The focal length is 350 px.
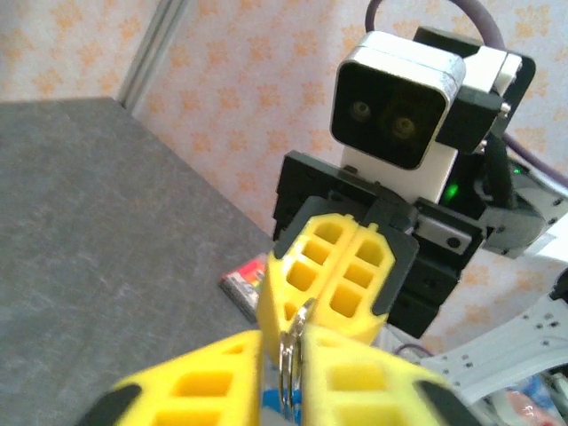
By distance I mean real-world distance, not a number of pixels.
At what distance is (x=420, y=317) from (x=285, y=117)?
0.62 meters

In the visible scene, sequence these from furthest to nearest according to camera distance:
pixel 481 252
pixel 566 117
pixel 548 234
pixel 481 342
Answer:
1. pixel 481 252
2. pixel 566 117
3. pixel 481 342
4. pixel 548 234

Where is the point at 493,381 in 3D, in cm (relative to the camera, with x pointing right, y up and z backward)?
(25.5, -19.9, -41.1)

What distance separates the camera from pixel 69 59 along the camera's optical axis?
2.043ft

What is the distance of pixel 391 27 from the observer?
2.039ft

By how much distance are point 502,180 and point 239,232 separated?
21.44 inches

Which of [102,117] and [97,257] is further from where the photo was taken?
[102,117]

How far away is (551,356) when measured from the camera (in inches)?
15.05

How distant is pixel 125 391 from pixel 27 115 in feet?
2.23

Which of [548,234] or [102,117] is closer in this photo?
[548,234]

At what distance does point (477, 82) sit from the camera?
131 mm

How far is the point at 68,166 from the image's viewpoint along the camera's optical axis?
55.6cm

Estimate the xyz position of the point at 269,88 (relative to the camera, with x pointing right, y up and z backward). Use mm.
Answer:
(-22, 261, -724)

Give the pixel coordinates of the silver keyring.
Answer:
[291,372]

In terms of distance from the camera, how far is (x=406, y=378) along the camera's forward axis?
0.209 feet

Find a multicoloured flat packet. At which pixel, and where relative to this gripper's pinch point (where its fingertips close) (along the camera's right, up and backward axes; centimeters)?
(244, 283), offset (-6.0, -8.2, -49.3)

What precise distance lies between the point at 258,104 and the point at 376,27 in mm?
270

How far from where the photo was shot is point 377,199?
0.526ft

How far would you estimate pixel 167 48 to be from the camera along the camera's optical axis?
0.76 m
